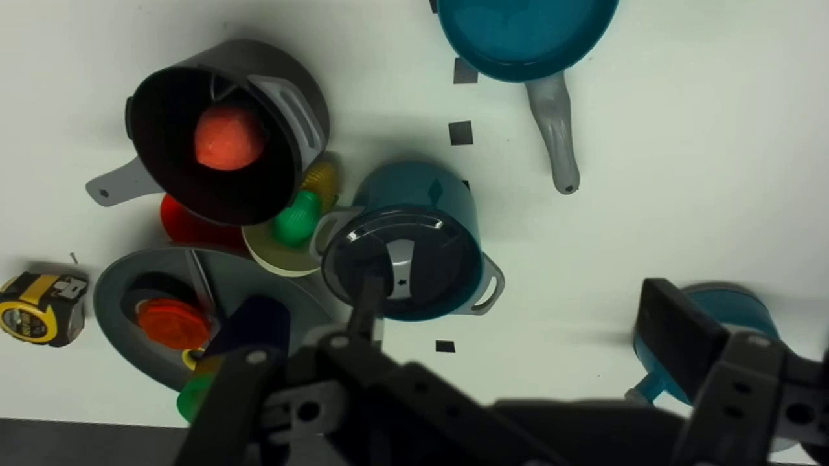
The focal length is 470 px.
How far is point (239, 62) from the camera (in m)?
0.290
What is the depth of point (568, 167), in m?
0.357
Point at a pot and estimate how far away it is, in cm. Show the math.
Location: (421, 184)
Opposite edges: (326, 282), (476, 223)
Span in the image = sqrt((476 - 326)^2 + (282 - 223)^2) = 161 px
True span: about 12.0 cm
Depth = focal length * true span / span in the image = 470 * 12.0 / 161 = 35.0 cm
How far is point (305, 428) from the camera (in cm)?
11.3
